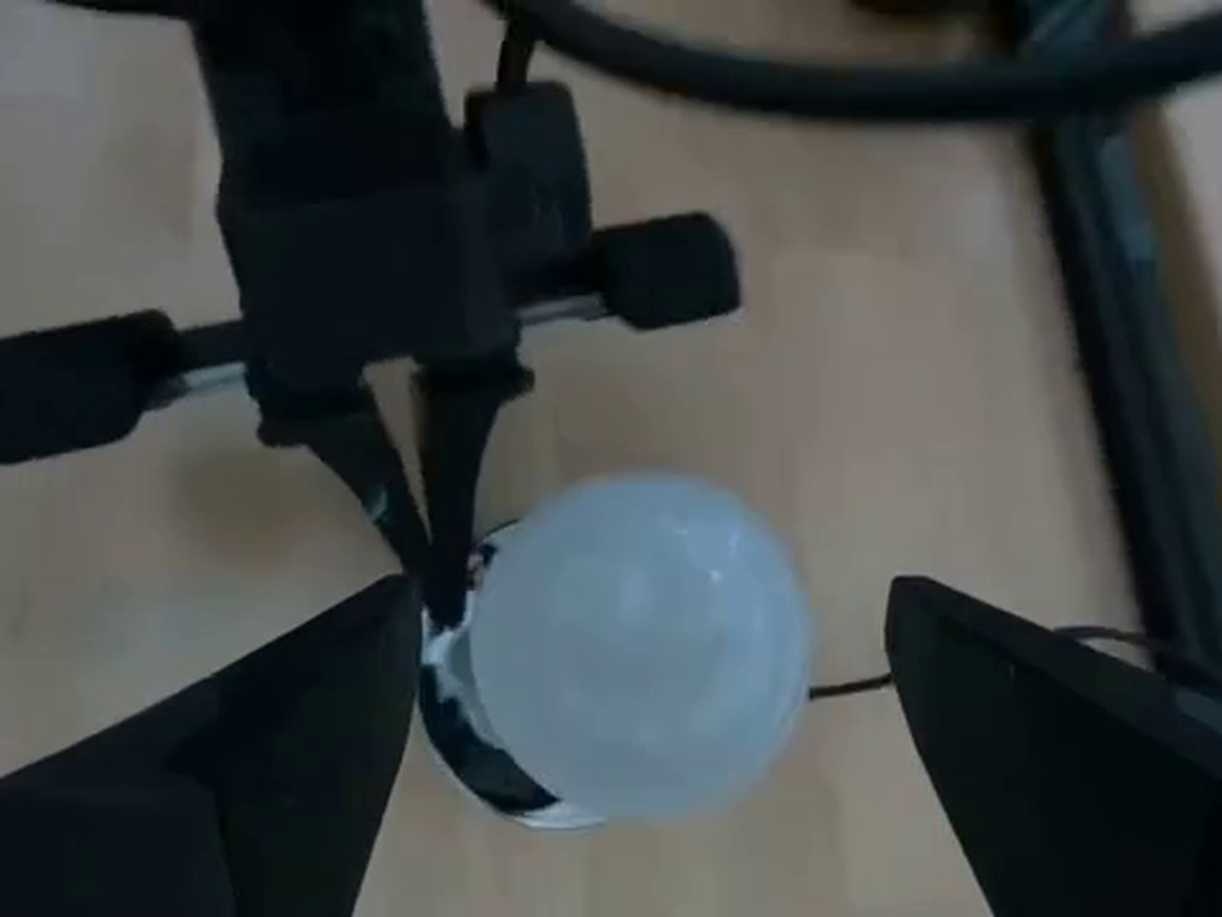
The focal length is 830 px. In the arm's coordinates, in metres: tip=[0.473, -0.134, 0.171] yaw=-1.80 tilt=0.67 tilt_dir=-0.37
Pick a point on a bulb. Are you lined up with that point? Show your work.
Bulb: at (630, 640)
Where the gripper would land if lowered straight down: (603, 637)
Error right in the image ≈ 0.005 m
Error up in the image ≈ -0.001 m
Image right, in the arm's axes = (cos(yaw), sin(yaw)) = (cos(-1.80), sin(-1.80)) = (-0.227, -0.974)
Image up, in the arm's axes = (-sin(yaw), cos(yaw)) = (0.974, -0.227)
Move = error right × image right + error up × image up = 0.005 × (-0.227, -0.974) + (-0.001) × (0.974, -0.227) = (-0.002, -0.005) m
Goal = tip + move = (0.473, -0.134) + (-0.002, -0.005) = (0.471, -0.139) m
Length of the move = √((-0.002)² + (-0.005)²) = 0.005 m
Lined up (within 0.02 m)? 0.005 < 0.02, so yes
